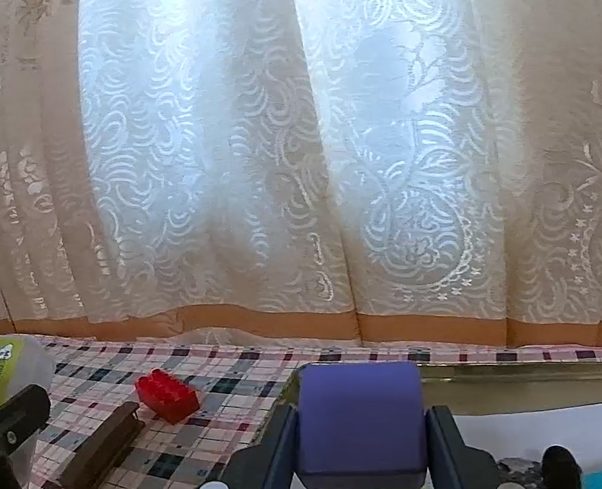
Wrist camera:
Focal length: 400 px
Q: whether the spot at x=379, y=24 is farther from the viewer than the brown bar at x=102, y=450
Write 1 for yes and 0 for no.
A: 1
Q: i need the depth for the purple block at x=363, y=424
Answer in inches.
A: 4.0 inches.
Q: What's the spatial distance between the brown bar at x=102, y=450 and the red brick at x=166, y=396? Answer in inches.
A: Estimated: 3.0 inches.
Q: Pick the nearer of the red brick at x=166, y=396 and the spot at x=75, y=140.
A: The red brick at x=166, y=396 is closer to the camera.
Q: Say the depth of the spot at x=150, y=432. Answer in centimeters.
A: It's roughly 28.2 centimeters from the lens.
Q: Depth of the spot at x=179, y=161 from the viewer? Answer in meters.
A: 0.422 meters from the camera.
